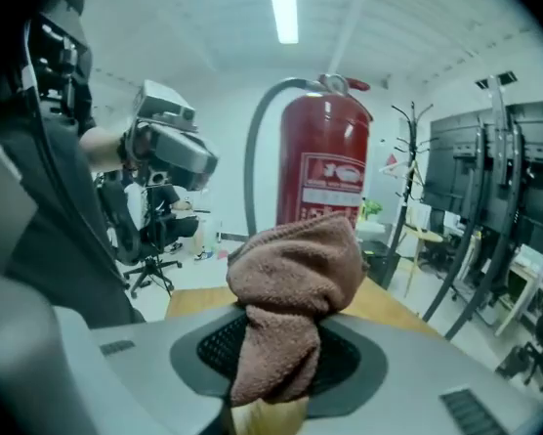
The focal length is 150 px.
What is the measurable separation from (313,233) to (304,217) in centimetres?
8.1

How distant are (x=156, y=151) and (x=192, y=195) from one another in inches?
92.26

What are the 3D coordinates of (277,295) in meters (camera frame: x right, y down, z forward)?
(0.003, 0.040, 0.070)

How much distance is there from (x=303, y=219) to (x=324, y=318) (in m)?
0.113

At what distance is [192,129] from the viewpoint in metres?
0.205

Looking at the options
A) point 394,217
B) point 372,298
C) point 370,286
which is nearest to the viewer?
point 372,298

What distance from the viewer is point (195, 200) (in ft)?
7.209

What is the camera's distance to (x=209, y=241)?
2.197 metres

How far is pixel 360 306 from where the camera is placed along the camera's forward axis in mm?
306

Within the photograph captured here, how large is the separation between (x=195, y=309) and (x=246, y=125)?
2.266m

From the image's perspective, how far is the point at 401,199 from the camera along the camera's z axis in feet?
4.758

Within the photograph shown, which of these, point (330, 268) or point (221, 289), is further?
point (221, 289)

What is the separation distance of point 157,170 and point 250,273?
21.3 cm

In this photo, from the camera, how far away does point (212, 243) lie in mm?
2220

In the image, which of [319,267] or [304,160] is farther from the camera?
[304,160]

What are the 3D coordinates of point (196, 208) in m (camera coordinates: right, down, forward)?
(-1.174, -0.148, 2.207)

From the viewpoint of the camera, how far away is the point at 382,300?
0.316m

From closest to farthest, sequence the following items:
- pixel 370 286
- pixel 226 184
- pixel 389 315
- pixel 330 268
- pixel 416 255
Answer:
pixel 330 268
pixel 389 315
pixel 370 286
pixel 416 255
pixel 226 184

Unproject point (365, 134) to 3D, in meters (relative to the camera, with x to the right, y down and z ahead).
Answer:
(0.110, -0.101, 0.144)

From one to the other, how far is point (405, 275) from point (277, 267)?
243.1cm

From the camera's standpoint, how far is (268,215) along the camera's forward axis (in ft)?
7.332

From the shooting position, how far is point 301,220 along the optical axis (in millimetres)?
170
